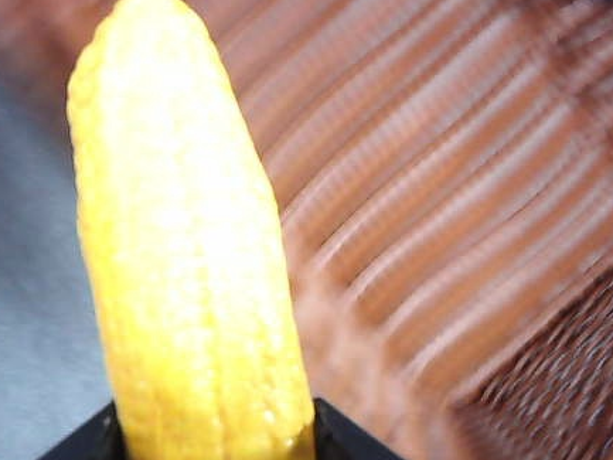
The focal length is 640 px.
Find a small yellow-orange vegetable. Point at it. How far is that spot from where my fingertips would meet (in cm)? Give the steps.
Where the fingertips would meet: pixel (218, 420), depth ≈ 13.3 cm
Small yellow-orange vegetable: pixel (187, 361), depth ≈ 10.3 cm
Ahead = object depth − fingertip depth = 10.3 − 13.3 = -3.0 cm
Right of the fingertips ≈ -0.5 cm
Down from the fingertips ≈ -1.5 cm
Total distance = √(ahead² + right² + down²) = √((-3.0)² + (-0.5)² + (-1.5)²) = 3.4 cm
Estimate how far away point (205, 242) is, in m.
0.106
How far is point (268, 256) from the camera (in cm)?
11.3
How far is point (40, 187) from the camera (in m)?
0.351
